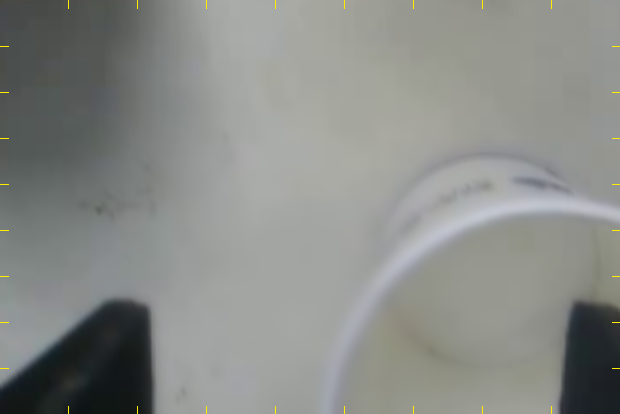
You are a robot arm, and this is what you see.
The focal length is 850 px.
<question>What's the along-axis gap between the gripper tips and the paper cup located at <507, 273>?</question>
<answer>about 0.081 meters</answer>
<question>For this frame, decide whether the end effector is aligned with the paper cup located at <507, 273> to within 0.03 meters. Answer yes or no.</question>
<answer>no</answer>
